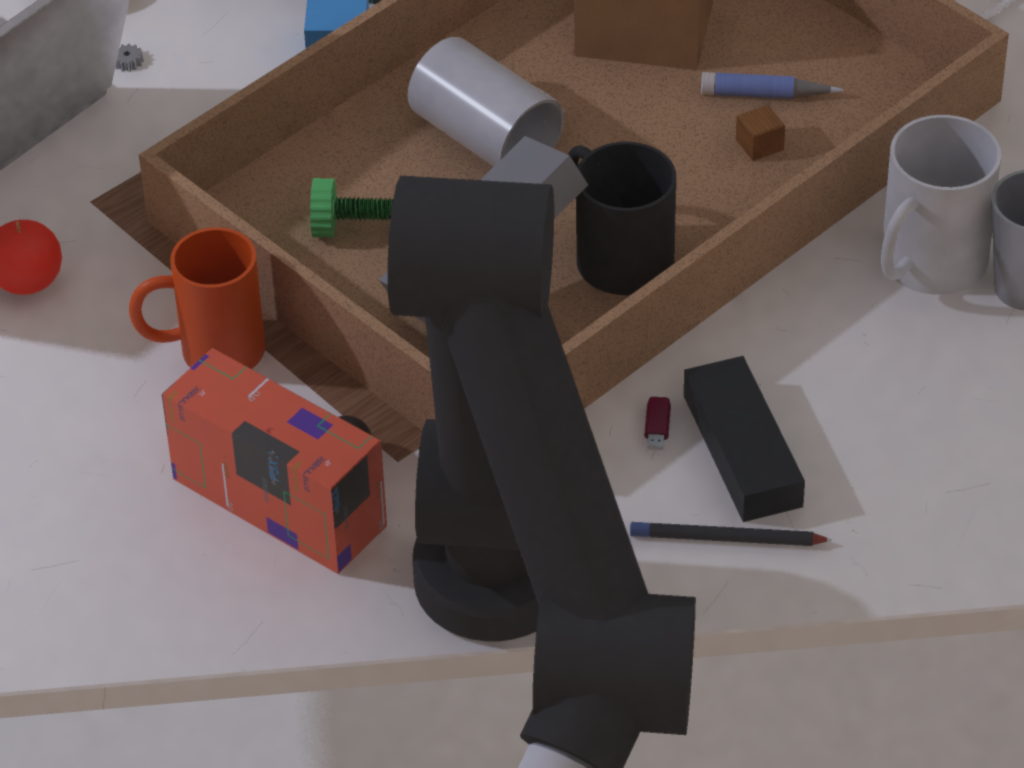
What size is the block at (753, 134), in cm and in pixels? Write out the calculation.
Physical size ≈ 4.2 cm
Opposite edges: (737, 140), (783, 124)
Size in pixels = √((783 − 737)² + (140 − 124)²) = 49 px
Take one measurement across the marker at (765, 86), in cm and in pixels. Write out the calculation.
Physical size ≈ 11.8 cm
Opposite edges: (701, 83), (842, 90)
Size in pixels = √((842 − 701)² + (90 − 83)²) = 141 px
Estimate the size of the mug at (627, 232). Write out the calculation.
Physical size ≈ 12.0 cm
Opposite edges: (620, 142), (632, 293)
Size in pixels = √((632 − 620)² + (293 − 142)²) = 151 px
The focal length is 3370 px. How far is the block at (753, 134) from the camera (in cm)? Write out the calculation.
Depth = focal length × physical size / size in pixels = 3370 × 4.2 / 49 = 288.9 cm
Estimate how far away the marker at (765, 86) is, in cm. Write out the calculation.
Depth = focal length × physical size / size in pixels = 3370 × 11.8 / 141 = 282.0 cm
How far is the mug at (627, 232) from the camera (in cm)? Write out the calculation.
Depth = focal length × physical size / size in pixels = 3370 × 12.0 / 151 = 267.8 cm
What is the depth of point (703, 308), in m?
2.65
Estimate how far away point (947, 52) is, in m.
2.84
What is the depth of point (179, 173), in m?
2.68
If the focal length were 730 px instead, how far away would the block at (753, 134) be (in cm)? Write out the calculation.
Depth = focal length × physical size / size in pixels = 730 × 4.2 / 49 = 62.6 cm
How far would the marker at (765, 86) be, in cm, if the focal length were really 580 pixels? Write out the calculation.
Depth = focal length × physical size / size in pixels = 580 × 11.8 / 141 = 48.5 cm
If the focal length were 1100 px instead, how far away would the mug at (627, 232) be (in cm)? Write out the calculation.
Depth = focal length × physical size / size in pixels = 1100 × 12.0 / 151 = 87.4 cm
